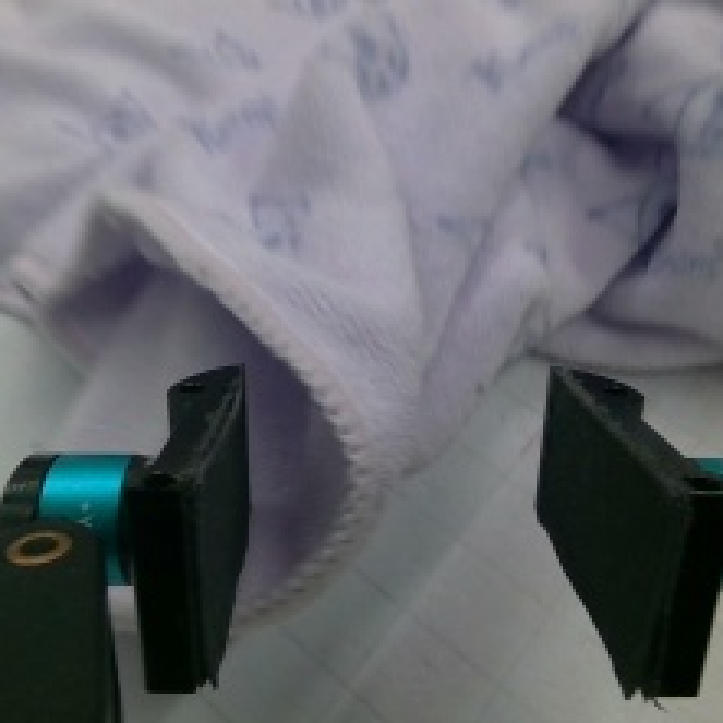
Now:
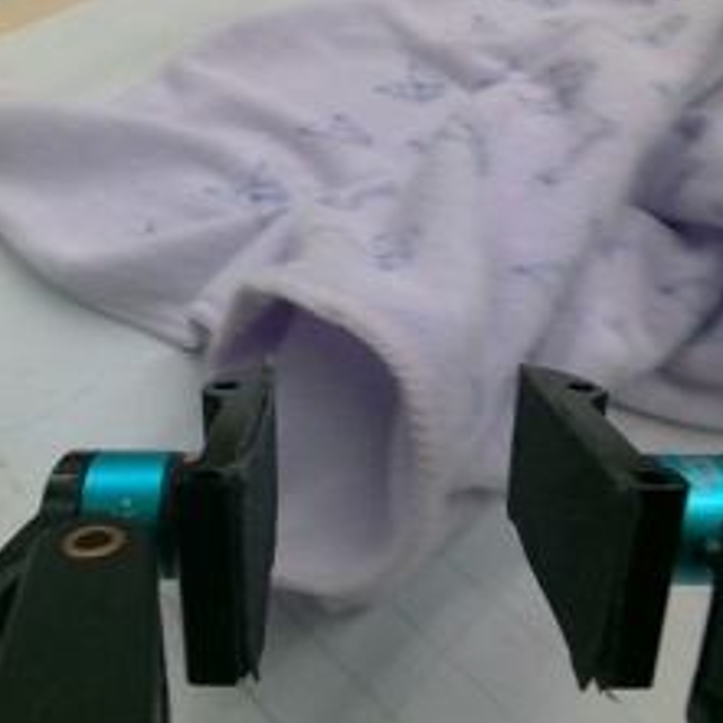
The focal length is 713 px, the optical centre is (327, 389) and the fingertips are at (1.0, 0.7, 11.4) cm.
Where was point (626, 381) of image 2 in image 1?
[555, 326]
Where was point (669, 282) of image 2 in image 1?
[598, 205]
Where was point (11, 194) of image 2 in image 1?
out of view
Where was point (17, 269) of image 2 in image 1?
out of view
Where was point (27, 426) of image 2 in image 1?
out of view
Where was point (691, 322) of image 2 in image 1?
[625, 253]
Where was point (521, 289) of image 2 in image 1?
[435, 237]
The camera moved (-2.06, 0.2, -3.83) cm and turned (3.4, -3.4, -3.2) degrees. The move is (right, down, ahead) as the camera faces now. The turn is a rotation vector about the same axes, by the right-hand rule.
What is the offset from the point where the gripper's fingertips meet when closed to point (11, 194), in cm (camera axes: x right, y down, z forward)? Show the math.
Match in image 1: out of view, so can't triangulate
Depth by eye ≈ 26.8 cm
Right of the camera = (x − centre x) × depth ÷ focal length = (11 − 327) × 26.8 ÷ 713 = -11.9 cm
Down from the camera = (y − centre y) × depth ÷ focal length = (194 − 389) × 26.8 ÷ 713 = -7.3 cm
Offset = (right, down, depth) − fingertips = (-11.9, -7.3, 26.8) − (1.0, 0.7, 11.4) = (-12.9, -8.0, 15.4) cm
Is that point where the fingertips would close? no
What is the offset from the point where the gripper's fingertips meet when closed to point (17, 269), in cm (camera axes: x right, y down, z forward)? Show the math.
Match in image 1: out of view, so can't triangulate
Depth by eye ≈ 24.7 cm
Right of the camera = (x − centre x) × depth ÷ focal length = (17 − 327) × 24.7 ÷ 713 = -10.7 cm
Down from the camera = (y − centre y) × depth ÷ focal length = (269 − 389) × 24.7 ÷ 713 = -4.2 cm
Offset = (right, down, depth) − fingertips = (-10.7, -4.2, 24.7) − (1.0, 0.7, 11.4) = (-11.7, -4.9, 13.3) cm
Is that point where the fingertips would close? no
